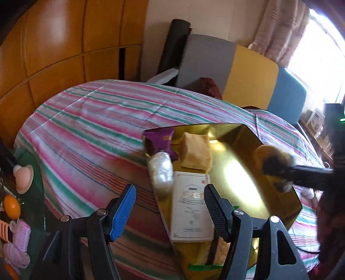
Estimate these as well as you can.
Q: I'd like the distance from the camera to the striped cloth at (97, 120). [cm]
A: 33.5 centimeters
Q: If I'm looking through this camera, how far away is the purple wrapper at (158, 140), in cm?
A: 23.9 centimeters
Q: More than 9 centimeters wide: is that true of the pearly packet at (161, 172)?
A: no
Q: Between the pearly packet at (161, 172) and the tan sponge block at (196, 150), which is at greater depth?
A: the tan sponge block
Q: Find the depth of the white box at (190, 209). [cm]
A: 15.1 centimeters
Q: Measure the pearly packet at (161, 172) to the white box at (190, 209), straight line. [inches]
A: 3.0 inches
